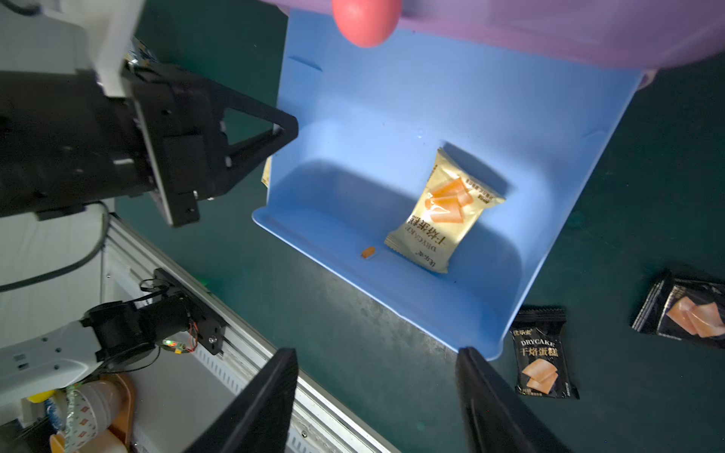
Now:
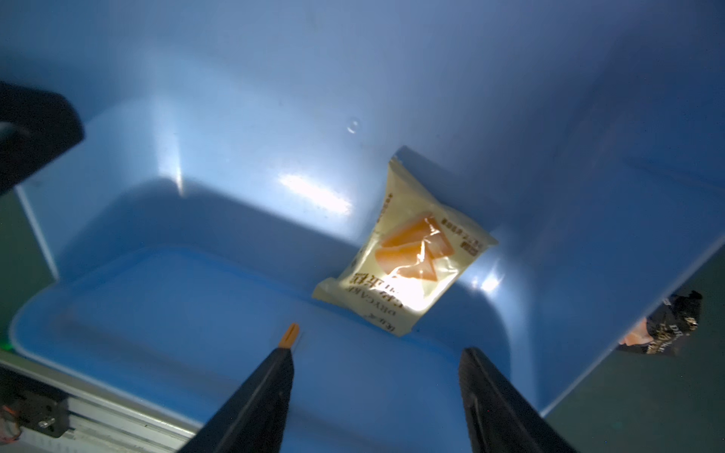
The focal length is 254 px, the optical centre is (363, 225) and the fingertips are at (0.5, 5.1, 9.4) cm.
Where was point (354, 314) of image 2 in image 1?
[409, 255]
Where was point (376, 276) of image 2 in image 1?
[425, 221]
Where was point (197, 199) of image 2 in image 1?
[332, 173]
